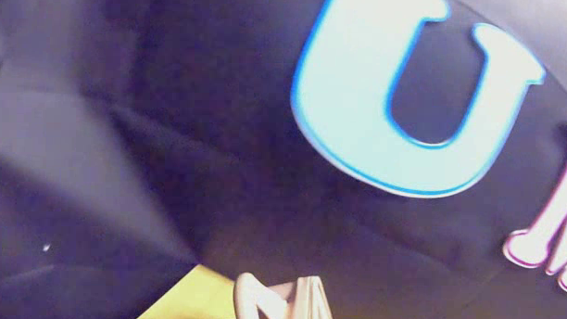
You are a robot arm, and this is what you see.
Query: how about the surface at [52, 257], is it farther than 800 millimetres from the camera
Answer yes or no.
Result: No
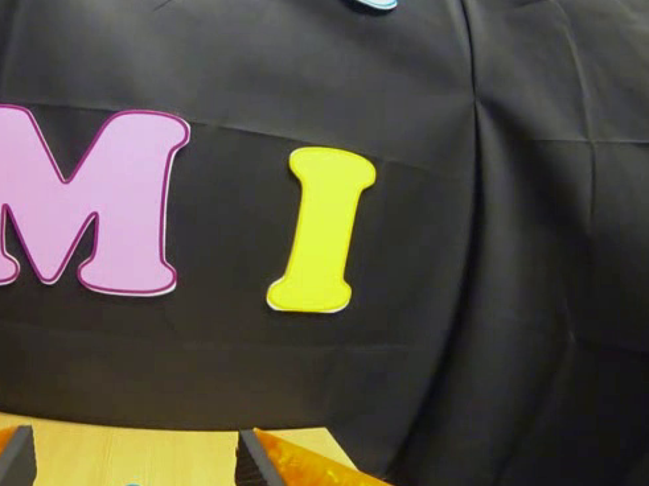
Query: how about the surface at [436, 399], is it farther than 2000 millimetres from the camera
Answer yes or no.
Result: No
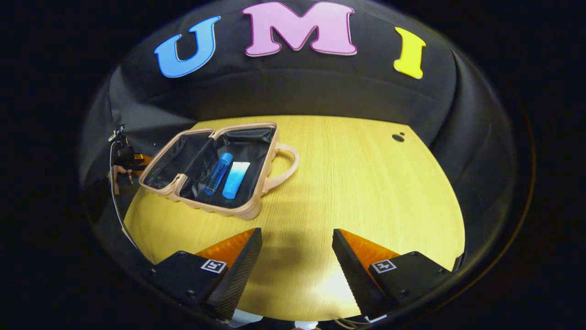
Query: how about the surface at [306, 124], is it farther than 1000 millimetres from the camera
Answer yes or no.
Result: No
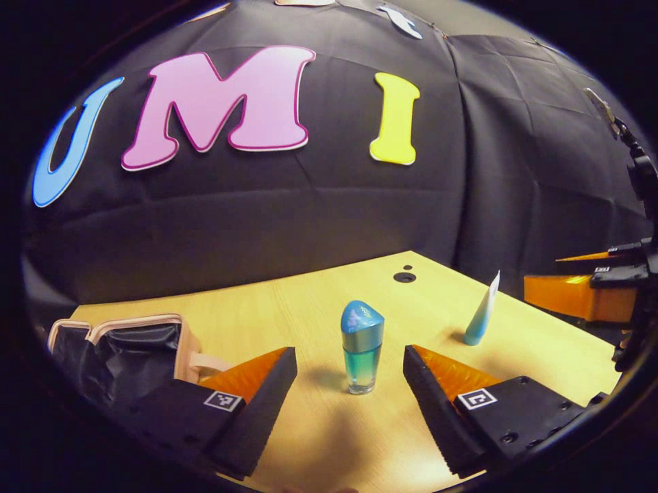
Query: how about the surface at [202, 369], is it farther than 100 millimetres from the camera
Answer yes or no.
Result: Yes
